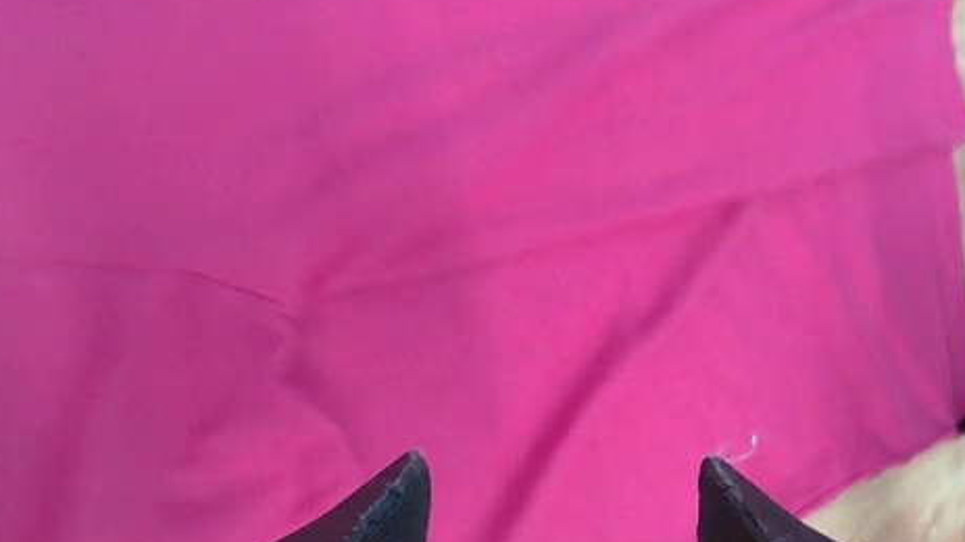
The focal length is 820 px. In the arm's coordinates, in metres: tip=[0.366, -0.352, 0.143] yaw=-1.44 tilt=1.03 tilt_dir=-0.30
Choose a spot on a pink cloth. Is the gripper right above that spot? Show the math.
Pink cloth: pixel (545, 180)
Spot straight below the gripper: (332, 450)
Gap right in the image ≈ 0.075 m
Gap up in the image ≈ 0.096 m
Image right, in the arm's axes = (cos(yaw), sin(yaw)) = (cos(-1.44), sin(-1.44)) = (0.130, -0.991)
Image up, in the arm's axes = (-sin(yaw), cos(yaw)) = (0.991, 0.130)
Move = gap right × image right + gap up × image up = 0.075 × (0.130, -0.991) + 0.096 × (0.991, 0.130) = (0.105, -0.062) m
New position = tip + move = (0.366, -0.352) + (0.105, -0.062) = (0.471, -0.414) m
Length of the move = √(0.105² + (-0.062)²) = 0.122 m
Lined up (within 0.02 m)? 0.122 ≥ 0.02, so no
